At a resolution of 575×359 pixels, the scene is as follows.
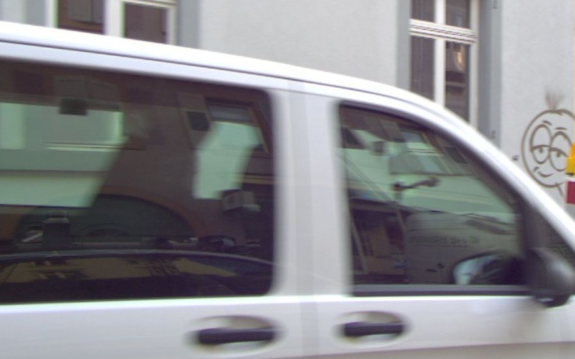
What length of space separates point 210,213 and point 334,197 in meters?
0.36

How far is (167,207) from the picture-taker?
171 centimetres

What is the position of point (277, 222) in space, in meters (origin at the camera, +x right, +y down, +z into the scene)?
(-0.02, 0.12, 1.83)

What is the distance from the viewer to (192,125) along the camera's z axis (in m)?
1.85

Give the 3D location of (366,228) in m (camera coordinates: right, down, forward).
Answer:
(0.25, 0.15, 1.98)

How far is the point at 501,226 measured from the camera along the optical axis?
7.47ft

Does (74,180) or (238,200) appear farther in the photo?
(238,200)

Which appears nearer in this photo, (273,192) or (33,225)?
(33,225)

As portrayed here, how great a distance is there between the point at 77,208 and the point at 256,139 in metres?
0.54

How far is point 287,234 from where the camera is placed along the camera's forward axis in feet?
6.05

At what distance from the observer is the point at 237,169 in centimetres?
191

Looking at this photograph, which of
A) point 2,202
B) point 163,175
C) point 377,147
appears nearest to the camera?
point 2,202

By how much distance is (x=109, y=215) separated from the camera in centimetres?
171

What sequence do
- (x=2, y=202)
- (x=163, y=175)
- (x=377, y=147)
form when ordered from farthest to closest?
(x=377, y=147) → (x=163, y=175) → (x=2, y=202)

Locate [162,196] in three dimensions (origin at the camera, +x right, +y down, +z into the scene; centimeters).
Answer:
(-32, 5, 178)

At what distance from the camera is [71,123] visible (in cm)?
170

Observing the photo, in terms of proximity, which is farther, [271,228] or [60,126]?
[271,228]

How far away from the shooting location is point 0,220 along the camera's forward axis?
1.58 meters

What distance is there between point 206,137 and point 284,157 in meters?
0.23

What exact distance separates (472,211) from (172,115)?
1082 mm

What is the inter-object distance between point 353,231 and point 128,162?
66cm

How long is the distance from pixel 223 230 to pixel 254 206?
0.12 meters

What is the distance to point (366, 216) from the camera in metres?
1.89
